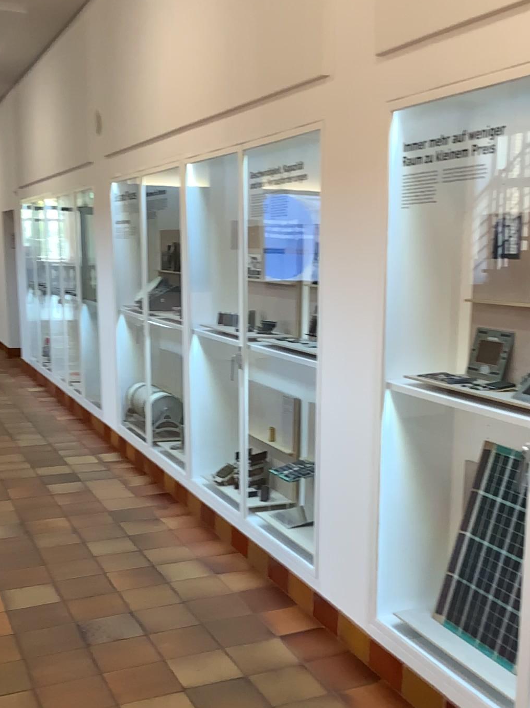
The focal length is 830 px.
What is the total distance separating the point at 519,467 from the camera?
2.83 metres

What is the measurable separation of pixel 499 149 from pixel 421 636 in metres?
1.83

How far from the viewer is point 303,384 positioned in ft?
13.2

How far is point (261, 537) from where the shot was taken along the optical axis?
4.25 metres

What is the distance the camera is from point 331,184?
3.31m

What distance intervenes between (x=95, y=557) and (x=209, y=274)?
1.70 metres

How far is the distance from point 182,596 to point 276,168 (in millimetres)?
2332

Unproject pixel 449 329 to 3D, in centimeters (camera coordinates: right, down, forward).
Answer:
(72, -10, 326)

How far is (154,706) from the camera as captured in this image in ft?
9.63

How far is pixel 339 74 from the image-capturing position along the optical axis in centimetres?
326

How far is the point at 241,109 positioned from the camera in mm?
4177

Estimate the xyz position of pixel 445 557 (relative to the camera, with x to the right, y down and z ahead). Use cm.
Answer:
(73, 82, 329)

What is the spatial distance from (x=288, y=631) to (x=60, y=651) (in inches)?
37.4

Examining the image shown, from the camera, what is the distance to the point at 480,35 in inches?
99.2

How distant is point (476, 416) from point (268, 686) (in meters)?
1.30

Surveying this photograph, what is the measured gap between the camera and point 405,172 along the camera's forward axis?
3.18 m

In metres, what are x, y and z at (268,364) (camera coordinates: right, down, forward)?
(0.02, 0.06, 4.19)

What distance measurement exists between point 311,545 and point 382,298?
1.32m
